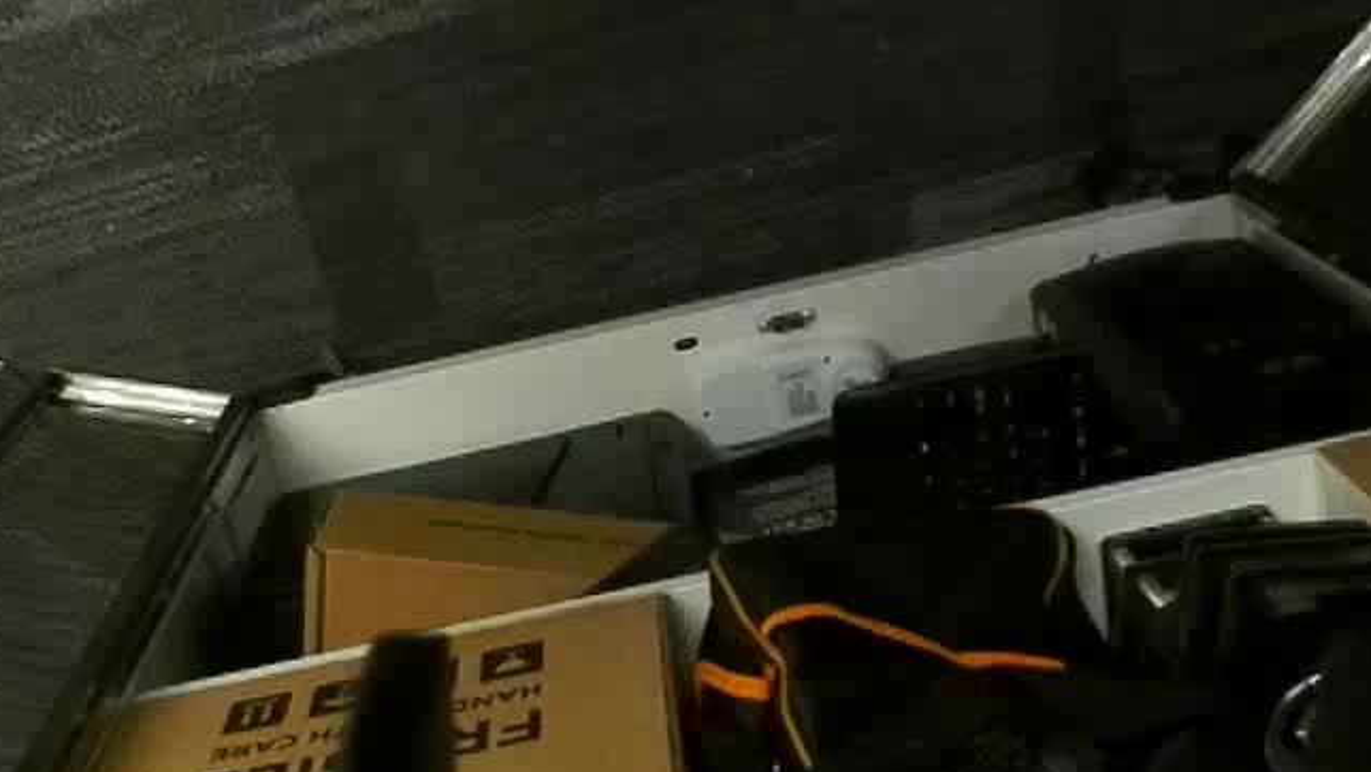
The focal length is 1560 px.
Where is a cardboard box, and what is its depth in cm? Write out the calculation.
Location: (421, 561)
Opposite edges: (305, 572), (613, 572)
Size in pixels = 613 - 305 = 308 px
True size ≈ 18.9 cm
Depth = focal length × true size / size in pixels = 1560 × 18.9 / 308 = 95.7 cm
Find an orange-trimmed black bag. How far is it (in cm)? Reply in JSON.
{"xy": [922, 726], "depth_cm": 68.2}
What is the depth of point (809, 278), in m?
1.238
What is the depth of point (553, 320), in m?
1.359
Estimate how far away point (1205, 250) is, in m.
1.145
